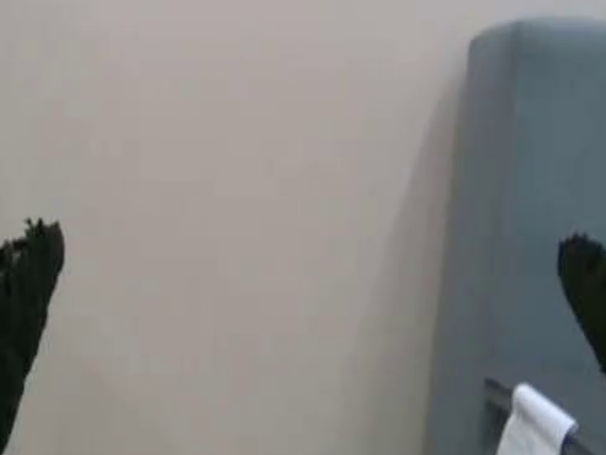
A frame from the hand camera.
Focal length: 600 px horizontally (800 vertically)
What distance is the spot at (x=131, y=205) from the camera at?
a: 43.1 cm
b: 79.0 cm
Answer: b
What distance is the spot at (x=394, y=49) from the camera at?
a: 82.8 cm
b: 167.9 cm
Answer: a
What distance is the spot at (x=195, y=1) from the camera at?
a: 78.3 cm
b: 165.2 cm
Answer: a
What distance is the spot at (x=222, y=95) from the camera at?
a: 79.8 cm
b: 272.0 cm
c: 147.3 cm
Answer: a
